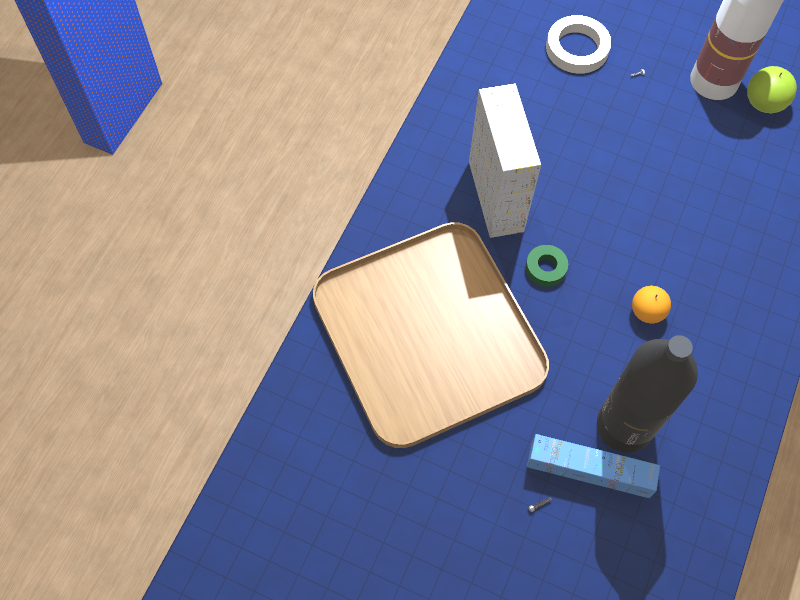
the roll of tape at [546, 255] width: 0.07 m
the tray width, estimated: 0.30 m
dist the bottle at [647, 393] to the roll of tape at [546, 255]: 0.40 m
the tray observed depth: 1.56 m
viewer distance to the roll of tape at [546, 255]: 1.61 m
